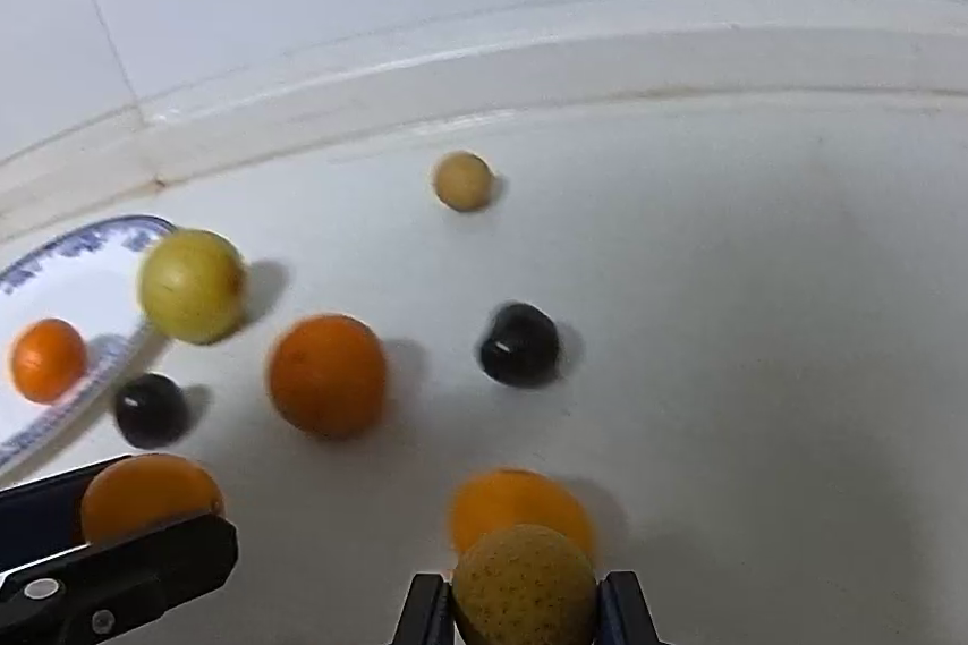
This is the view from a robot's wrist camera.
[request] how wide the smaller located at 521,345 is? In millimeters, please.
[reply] 24 mm
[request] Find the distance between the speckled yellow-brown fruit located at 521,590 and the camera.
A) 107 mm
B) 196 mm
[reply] A) 107 mm
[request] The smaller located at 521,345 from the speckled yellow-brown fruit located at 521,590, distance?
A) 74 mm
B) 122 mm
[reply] B) 122 mm
